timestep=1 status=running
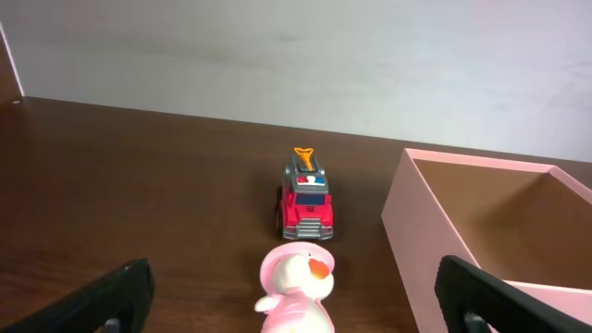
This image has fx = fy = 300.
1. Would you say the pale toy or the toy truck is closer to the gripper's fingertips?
pale toy
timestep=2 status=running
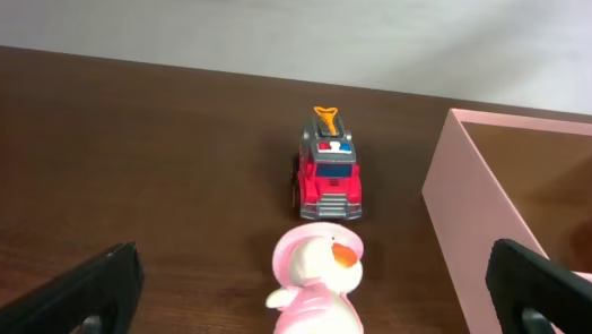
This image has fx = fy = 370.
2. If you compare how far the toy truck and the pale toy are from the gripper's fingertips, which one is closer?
pale toy
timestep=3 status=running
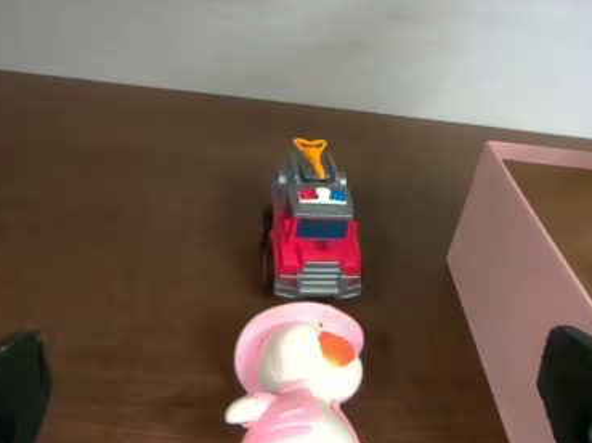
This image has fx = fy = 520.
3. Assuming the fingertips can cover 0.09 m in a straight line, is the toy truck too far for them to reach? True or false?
true
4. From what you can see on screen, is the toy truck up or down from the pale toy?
up
